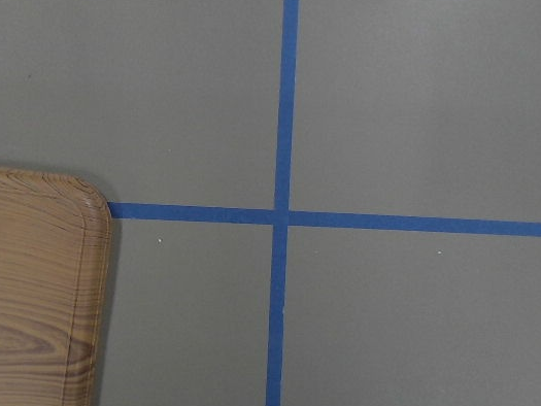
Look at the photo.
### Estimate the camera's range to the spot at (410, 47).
33.8 cm

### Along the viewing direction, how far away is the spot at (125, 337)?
30.2 cm

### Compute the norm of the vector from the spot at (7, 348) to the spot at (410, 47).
32.6 cm

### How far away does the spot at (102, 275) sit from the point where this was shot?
29.8 cm

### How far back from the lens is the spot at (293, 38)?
32.8 cm

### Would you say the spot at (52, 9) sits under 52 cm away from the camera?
yes

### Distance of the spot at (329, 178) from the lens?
32.5 cm

